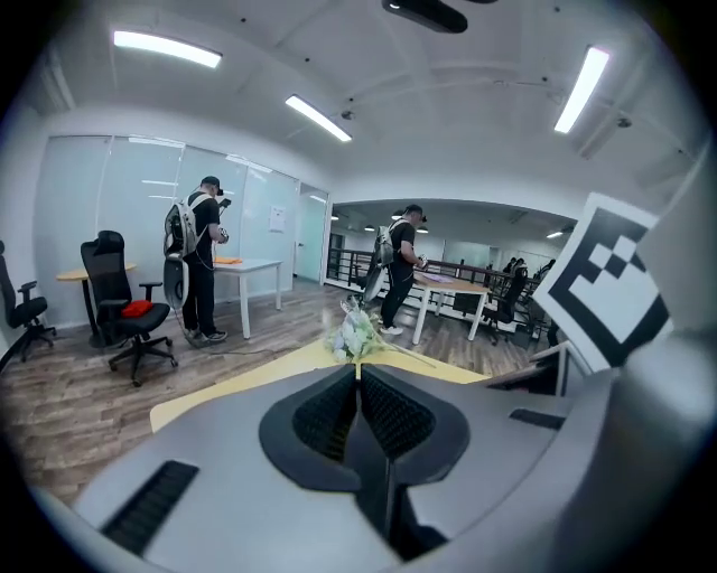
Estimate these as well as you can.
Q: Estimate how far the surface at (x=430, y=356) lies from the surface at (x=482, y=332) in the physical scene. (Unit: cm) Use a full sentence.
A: The estimated distance from the surface at (x=430, y=356) to the surface at (x=482, y=332) is 129 cm.
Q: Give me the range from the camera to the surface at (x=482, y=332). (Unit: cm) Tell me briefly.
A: The depth of the surface at (x=482, y=332) is 216 cm.
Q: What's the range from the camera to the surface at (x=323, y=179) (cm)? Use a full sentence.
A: As far as I can tell, the surface at (x=323, y=179) is 346 cm from the camera.
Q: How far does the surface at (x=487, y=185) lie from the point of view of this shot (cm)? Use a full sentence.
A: From where the picture was taken, the surface at (x=487, y=185) is about 211 cm away.
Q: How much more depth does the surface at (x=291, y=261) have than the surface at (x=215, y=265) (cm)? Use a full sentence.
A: The additional distance from the camera to the surface at (x=291, y=261), beyond the surface at (x=215, y=265), is 196 cm.
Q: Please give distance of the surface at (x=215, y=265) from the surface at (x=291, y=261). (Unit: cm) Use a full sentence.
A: The distance from the surface at (x=215, y=265) to the surface at (x=291, y=261) is 198 cm.
